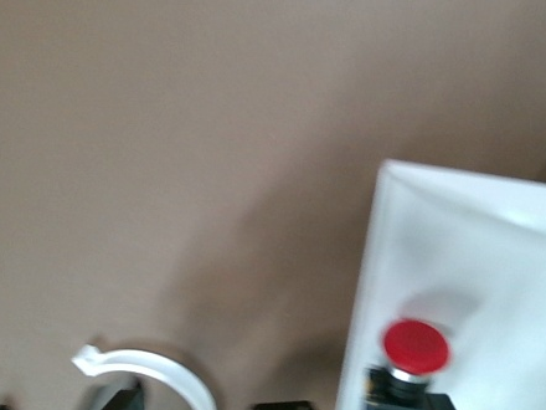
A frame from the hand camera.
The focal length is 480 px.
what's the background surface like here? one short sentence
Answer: it's a plain, smooth brownish-beige surface with some soft shadows on it.
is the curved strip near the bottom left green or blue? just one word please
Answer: white
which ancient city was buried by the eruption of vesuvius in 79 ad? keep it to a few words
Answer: pompeii, along with herculaneum
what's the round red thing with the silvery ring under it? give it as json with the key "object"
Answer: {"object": "push button"}
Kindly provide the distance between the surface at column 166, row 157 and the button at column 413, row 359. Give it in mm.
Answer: 274 millimeters
